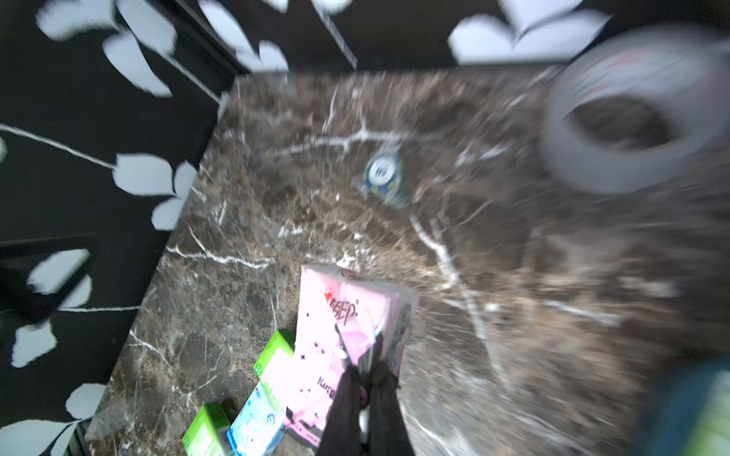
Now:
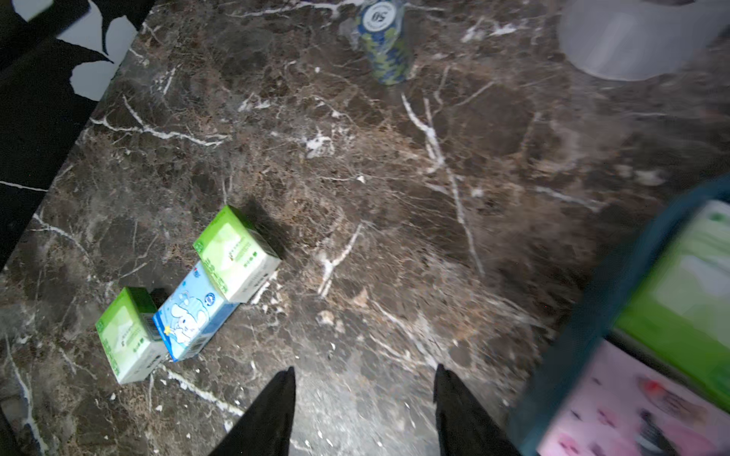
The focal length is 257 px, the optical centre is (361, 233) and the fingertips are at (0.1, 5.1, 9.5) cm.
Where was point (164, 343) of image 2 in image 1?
out of view
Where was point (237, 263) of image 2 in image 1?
[290, 387]
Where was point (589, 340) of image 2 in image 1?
out of view
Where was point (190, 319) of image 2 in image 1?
[256, 437]
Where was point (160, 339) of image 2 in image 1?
[234, 454]
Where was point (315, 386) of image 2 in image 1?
out of view
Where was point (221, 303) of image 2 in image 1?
[280, 423]
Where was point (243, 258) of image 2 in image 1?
[295, 383]
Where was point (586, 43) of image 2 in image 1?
[569, 163]
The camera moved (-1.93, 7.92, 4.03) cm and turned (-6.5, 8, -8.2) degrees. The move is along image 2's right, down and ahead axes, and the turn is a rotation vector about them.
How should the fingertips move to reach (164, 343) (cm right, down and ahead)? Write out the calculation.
Match in image 1: out of view, so can't triangulate
Estimated depth ≈ 23.8 cm
Right of the camera ≈ -18.3 cm
Down from the camera ≈ 9.5 cm
From the fingertips = (right, down, depth) - fingertips = (-18.3, 9.5, 23.8) - (0.1, 5.1, 9.5) = (-18.4, 4.4, 14.3) cm
Would closing now pinch that exact spot? no
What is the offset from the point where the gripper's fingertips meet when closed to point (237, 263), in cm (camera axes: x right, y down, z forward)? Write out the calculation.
Match in image 1: (290, 387)
Lens distortion: small, but non-square pixels can throw off triangulation
Estimated depth ≈ 22.9 cm
Right of the camera ≈ -11.1 cm
Down from the camera ≈ 2.4 cm
From the fingertips = (right, down, depth) - fingertips = (-11.1, 2.4, 22.9) - (0.1, 5.1, 9.5) = (-11.2, -2.7, 13.4) cm
Would closing now pinch that exact spot? no
